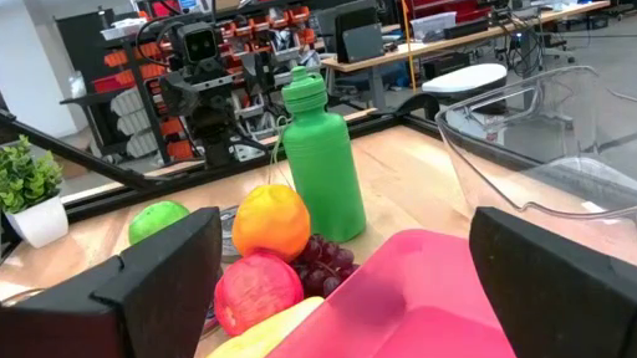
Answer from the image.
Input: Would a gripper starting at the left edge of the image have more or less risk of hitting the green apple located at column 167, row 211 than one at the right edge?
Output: more
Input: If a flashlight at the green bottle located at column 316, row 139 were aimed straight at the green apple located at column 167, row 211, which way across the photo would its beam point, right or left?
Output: left
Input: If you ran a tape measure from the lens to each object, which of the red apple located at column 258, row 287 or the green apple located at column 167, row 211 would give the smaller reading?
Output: the red apple
